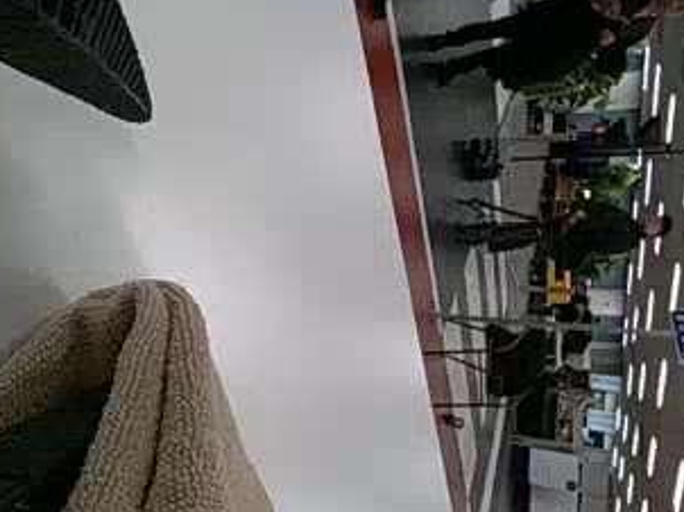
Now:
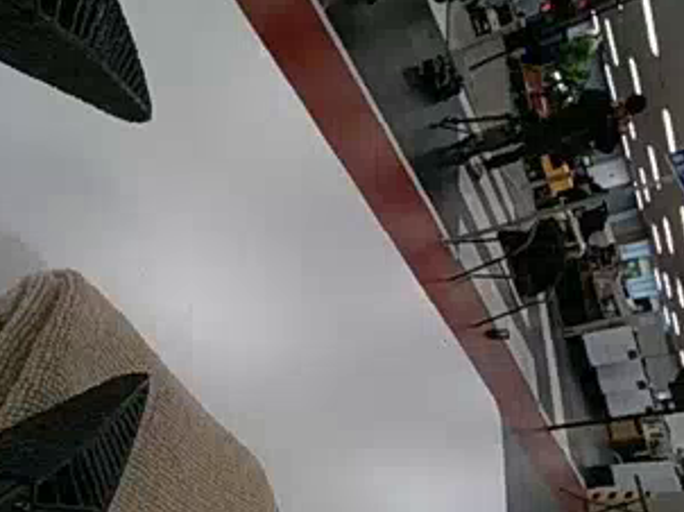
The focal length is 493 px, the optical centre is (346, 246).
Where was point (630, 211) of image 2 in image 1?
[613, 344]
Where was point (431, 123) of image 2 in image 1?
[460, 198]
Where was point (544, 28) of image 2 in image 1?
[590, 147]
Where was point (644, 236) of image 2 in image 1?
[618, 373]
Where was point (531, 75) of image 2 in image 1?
[563, 185]
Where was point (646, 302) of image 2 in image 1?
[600, 437]
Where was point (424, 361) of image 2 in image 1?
[407, 462]
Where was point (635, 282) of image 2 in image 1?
[596, 413]
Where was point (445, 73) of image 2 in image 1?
[488, 156]
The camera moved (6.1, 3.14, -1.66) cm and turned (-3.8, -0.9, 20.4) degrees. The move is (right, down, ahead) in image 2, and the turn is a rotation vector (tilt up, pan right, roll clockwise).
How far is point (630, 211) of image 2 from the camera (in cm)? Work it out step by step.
In image 1: (613, 344)
Lens distortion: small
Corrected for the turn = (613, 344) rotated by (3.8, 0.9, -20.4) degrees = (634, 211)
Disparity in x = 634 − 630 = 4 px, too small to triangulate
Estimated depth ≈ 584.6 cm
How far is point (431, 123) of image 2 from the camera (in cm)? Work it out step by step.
In image 1: (460, 198)
Lens distortion: small
Corrected for the turn = (460, 198) rotated by (3.8, 0.9, -20.4) degrees = (439, 126)
Disparity in x = 439 − 431 = 8 px, too small to triangulate
Estimated depth ≈ 409.4 cm
